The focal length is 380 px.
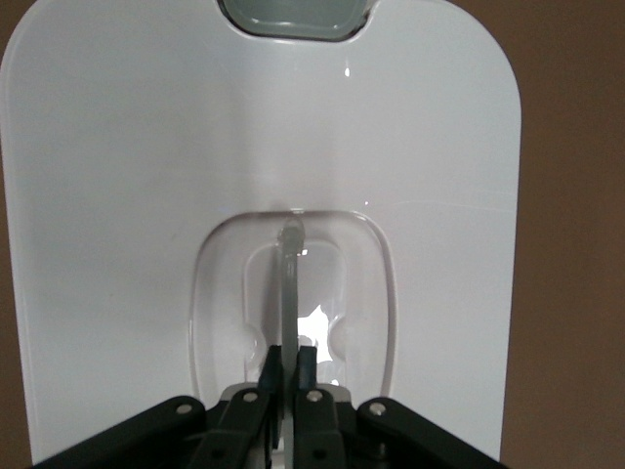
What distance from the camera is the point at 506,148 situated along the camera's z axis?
0.191m

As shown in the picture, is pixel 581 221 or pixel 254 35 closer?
pixel 254 35

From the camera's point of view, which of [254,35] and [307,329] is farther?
[307,329]

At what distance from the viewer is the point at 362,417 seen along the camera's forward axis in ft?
0.357

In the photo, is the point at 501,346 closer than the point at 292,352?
No

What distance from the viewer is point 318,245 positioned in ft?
0.601

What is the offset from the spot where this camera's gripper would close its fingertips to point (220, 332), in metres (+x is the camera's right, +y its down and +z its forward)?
(-0.036, -0.017, 0.018)

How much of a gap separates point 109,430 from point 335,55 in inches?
6.44

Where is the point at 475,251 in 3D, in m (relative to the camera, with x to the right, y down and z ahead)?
(0.083, 0.007, 0.196)

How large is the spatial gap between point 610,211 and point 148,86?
1.420 ft

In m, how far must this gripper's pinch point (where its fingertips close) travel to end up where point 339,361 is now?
0.037

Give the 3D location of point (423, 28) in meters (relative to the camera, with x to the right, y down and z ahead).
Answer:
(0.051, -0.098, 0.176)

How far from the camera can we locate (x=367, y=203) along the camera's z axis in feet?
0.599

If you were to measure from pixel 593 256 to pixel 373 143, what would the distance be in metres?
0.339

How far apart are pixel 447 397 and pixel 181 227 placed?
16.8 centimetres

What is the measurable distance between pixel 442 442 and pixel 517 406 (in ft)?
1.188

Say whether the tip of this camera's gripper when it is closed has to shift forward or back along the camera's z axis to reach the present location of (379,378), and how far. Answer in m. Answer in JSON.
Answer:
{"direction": "forward", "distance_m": 0.035}

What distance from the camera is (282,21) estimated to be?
0.162 meters

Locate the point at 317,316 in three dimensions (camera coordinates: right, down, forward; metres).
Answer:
(0.001, 0.038, 0.188)

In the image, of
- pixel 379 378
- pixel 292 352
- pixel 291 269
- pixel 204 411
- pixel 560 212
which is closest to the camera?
pixel 204 411

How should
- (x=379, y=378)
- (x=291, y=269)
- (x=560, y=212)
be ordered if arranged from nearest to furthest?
1. (x=291, y=269)
2. (x=379, y=378)
3. (x=560, y=212)

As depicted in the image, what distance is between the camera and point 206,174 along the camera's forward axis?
0.555ft

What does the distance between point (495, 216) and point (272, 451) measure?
15.2 centimetres

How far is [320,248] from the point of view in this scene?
18.4 cm

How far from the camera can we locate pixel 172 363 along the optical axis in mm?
179

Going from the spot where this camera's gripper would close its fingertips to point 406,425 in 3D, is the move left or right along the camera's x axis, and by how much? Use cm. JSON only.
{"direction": "right", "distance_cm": 3.5}

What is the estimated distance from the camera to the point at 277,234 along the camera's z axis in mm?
179
